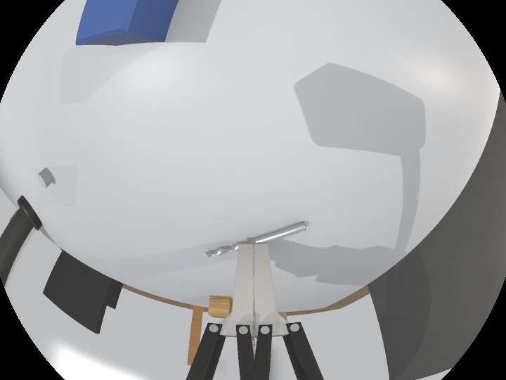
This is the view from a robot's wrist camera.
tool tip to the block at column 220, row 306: 15.7 cm
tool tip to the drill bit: 1.5 cm
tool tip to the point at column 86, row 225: 19.3 cm
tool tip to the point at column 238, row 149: 7.6 cm
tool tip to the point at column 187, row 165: 7.6 cm
